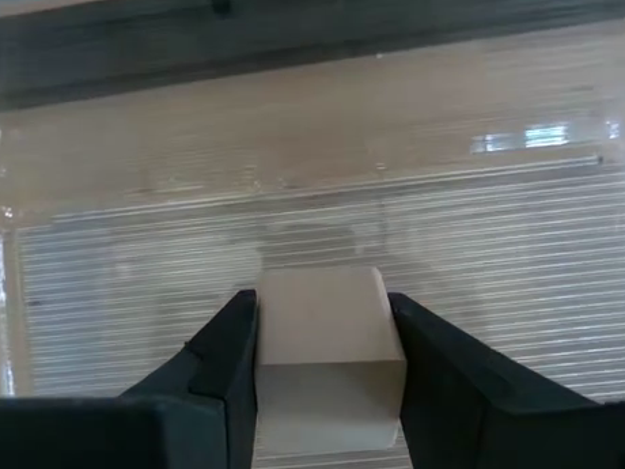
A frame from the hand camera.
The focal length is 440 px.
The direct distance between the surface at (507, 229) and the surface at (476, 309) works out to 3 cm.
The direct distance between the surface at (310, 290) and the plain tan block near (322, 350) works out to 2 cm.
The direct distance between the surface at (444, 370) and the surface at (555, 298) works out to 9 cm.
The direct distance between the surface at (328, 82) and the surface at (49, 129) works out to 9 cm.
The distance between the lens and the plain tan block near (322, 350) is 9 cm.
